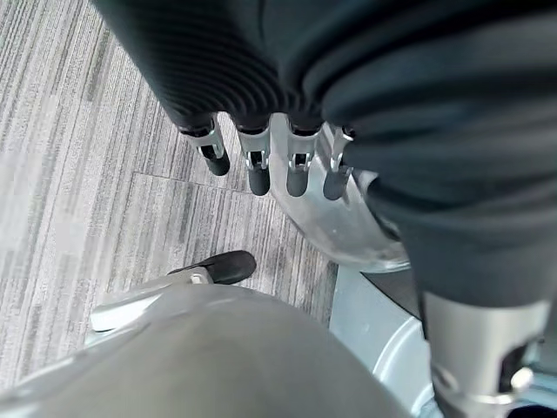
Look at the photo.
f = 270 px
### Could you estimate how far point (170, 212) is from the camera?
approx. 56.1 cm

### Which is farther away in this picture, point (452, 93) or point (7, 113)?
point (7, 113)

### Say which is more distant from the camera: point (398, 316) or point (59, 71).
point (59, 71)

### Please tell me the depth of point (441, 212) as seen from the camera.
approx. 6.4 cm

